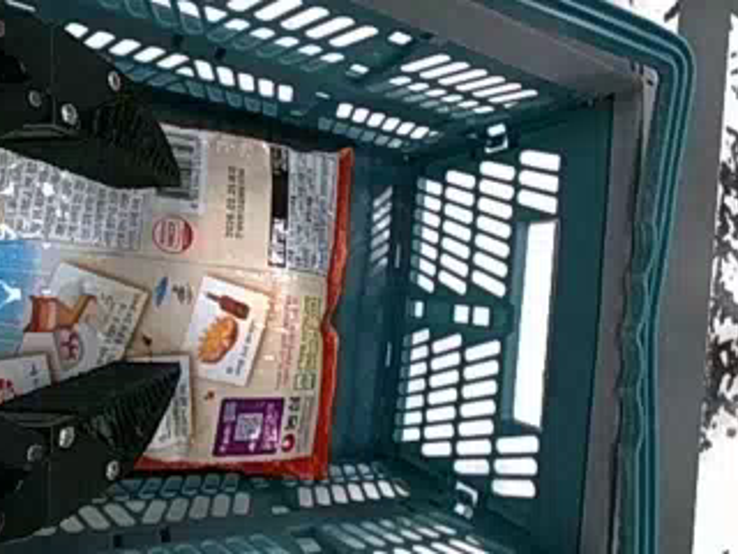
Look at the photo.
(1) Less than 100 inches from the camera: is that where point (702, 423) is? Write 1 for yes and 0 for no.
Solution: 1
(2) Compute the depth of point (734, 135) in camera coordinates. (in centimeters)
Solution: 195.7 centimeters
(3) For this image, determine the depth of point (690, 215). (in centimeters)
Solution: 181.7 centimeters
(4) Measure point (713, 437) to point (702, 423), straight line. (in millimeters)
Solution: 102 millimeters
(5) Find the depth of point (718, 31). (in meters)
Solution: 1.890 meters
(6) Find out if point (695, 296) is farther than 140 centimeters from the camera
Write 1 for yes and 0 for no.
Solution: 1
